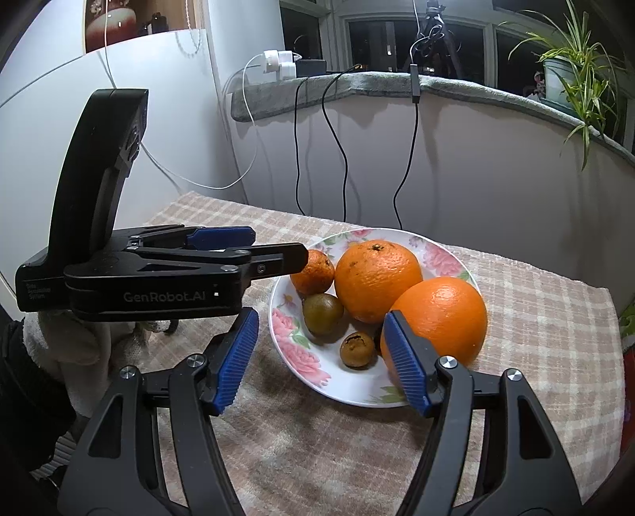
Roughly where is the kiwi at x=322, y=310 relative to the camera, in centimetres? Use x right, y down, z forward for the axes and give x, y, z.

0.2, 4.5, 18.0

